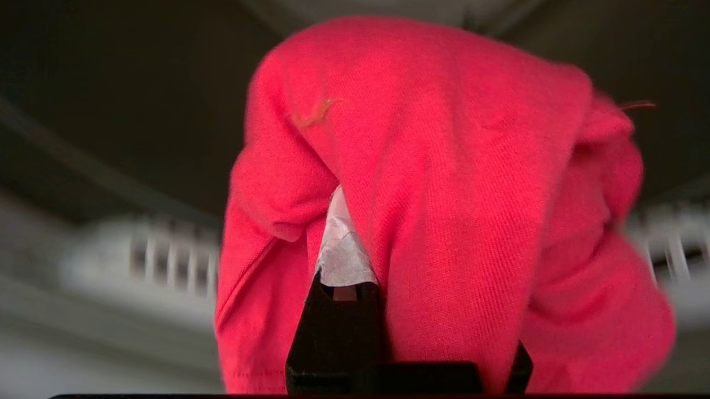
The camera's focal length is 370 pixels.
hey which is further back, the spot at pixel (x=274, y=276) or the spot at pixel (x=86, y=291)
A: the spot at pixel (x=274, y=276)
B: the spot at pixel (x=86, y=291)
B
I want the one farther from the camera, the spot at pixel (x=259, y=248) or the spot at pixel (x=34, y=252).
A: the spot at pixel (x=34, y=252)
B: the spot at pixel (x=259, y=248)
A
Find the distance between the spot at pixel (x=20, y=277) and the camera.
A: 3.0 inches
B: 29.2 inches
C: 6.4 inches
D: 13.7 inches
C
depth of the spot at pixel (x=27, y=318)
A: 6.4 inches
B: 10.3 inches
A
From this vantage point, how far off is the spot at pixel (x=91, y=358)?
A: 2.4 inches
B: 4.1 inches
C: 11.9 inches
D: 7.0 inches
D
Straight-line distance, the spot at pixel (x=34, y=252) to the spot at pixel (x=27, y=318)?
1.2 inches
